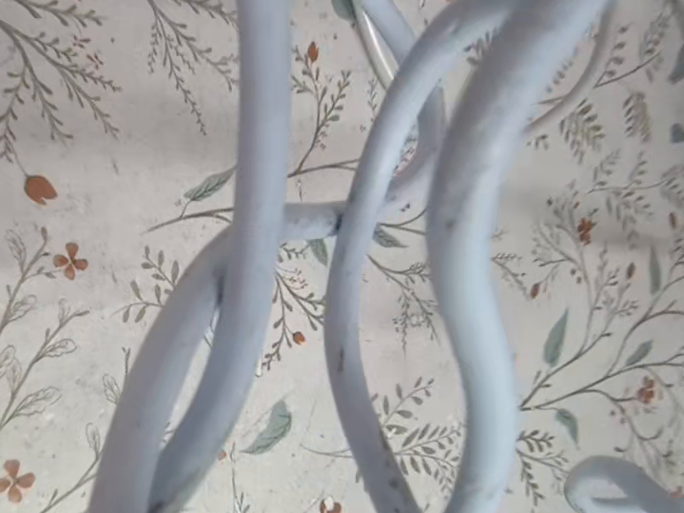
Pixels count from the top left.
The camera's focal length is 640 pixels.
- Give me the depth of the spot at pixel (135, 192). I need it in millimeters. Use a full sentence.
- The camera sees the spot at pixel (135, 192) at a depth of 221 mm.
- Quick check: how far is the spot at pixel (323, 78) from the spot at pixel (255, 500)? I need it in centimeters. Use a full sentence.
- In the real scene, the spot at pixel (323, 78) and the spot at pixel (255, 500) are separated by 16.2 cm, point to point.
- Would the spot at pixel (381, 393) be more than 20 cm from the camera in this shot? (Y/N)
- Y.
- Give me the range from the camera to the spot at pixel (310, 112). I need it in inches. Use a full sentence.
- The distance from the camera to the spot at pixel (310, 112) is 10.7 in.
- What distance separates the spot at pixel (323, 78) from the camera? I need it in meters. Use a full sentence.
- From where the picture was taken, the spot at pixel (323, 78) is about 0.278 m away.
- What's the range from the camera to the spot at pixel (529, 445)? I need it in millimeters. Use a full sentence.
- Seen from the camera, the spot at pixel (529, 445) lies at a depth of 359 mm.
